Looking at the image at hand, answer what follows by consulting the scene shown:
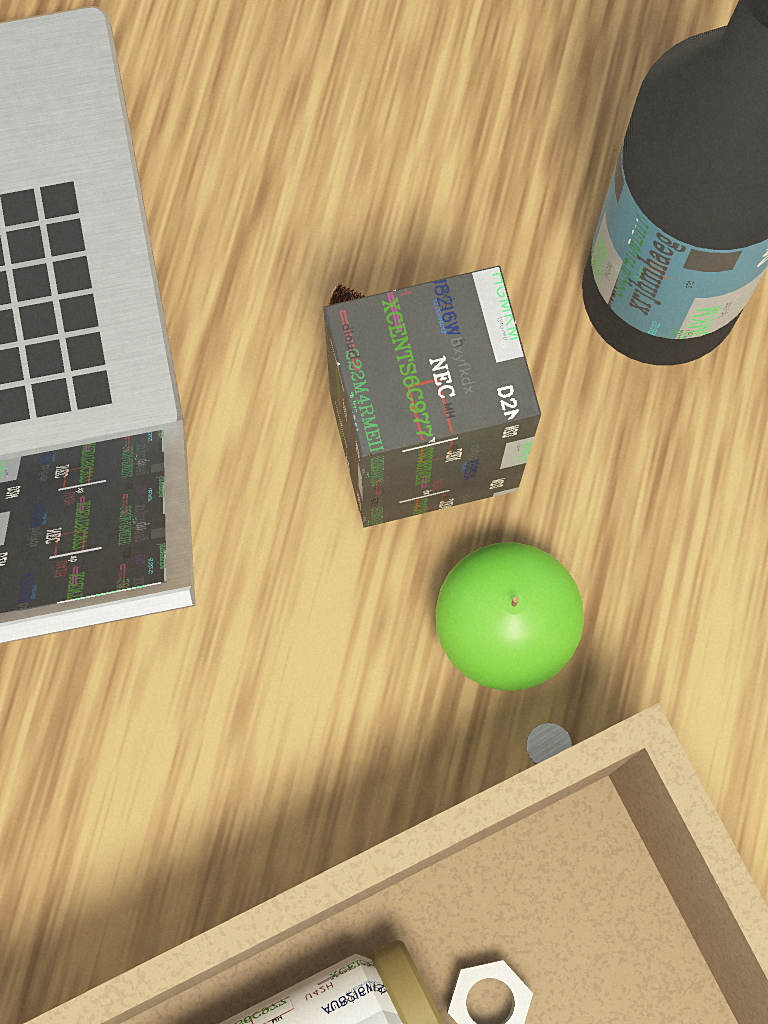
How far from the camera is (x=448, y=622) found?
81.6 centimetres

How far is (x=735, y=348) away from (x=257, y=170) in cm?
24.3

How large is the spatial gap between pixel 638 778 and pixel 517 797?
2.85 inches

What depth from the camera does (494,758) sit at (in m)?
0.85

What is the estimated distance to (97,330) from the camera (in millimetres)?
881

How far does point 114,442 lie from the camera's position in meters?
0.85

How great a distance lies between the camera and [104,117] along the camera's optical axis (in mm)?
905

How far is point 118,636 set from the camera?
86.0 cm

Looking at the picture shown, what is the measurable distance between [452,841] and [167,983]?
119 millimetres

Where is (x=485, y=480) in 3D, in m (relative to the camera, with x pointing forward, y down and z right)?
(0.840, -0.014, 0.045)

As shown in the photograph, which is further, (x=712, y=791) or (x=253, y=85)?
(x=253, y=85)

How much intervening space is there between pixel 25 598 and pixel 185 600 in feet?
0.20

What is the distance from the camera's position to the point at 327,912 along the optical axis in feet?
2.49

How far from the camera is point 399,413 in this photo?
75.1 cm

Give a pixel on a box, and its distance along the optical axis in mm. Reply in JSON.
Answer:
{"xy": [431, 395], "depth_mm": 753}

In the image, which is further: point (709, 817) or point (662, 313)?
point (662, 313)

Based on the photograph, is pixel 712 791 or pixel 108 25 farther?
pixel 108 25

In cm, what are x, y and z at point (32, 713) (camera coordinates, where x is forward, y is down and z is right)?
(85.2, 9.0, -15.8)
